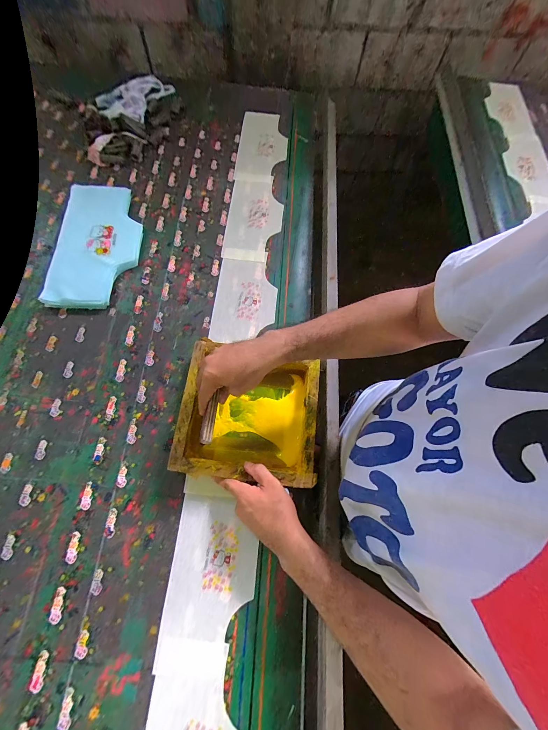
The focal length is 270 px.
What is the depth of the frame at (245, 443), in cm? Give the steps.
Edge pixels: (180, 403), (316, 430)
Actual size: about 26.6 cm
Size in the image = sqrt((316 - 180)^2 + (430 - 403)^2) = 139 px
Distance = focal length * actual size / size in the image = 270 * 26.6 / 139 = 51.7 cm
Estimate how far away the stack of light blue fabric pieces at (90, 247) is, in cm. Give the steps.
Edge pixels: (115, 187), (80, 308)
Actual size: about 30.0 cm
Size in the image = sqrt((115 - 80)^2 + (308 - 187)^2) = 126 px
Distance = focal length * actual size / size in the image = 270 * 30.0 / 126 = 64.3 cm
